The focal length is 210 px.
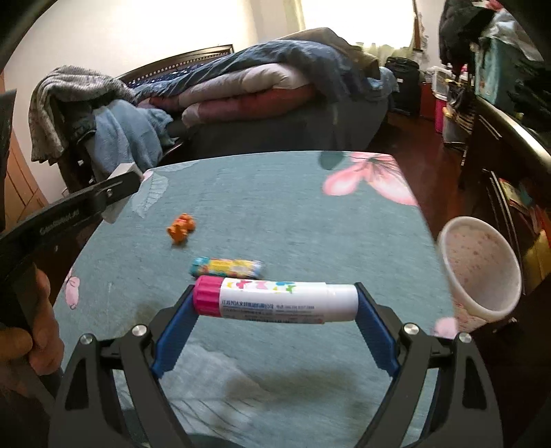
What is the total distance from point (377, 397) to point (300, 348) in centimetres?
7.7

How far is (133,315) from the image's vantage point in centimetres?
18.5

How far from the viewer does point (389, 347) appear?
0.207 feet

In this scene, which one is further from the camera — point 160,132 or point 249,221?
point 160,132

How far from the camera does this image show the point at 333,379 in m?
0.126

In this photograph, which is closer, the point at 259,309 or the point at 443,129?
the point at 259,309

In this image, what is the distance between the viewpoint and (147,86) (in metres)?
0.860

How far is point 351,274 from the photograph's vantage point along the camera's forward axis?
18.9 centimetres

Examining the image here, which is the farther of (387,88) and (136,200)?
(387,88)

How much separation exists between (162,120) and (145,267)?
0.722 metres

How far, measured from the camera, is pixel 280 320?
98mm

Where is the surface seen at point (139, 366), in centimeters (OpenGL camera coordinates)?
(-4.5, -4.5, -4.7)

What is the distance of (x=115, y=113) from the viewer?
52.5 centimetres

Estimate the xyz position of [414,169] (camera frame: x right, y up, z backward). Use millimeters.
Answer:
(941, 404, -1178)

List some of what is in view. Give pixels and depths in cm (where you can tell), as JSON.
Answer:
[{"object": "white glue stick", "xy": [275, 303], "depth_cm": 9.7}, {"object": "box", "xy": [120, 172]}, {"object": "cloth", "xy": [275, 206], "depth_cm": 27.6}, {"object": "colourful small tube", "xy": [227, 267], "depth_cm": 20.5}]

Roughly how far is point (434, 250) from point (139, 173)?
300 mm

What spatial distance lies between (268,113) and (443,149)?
174.2 cm

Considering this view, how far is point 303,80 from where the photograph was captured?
455mm
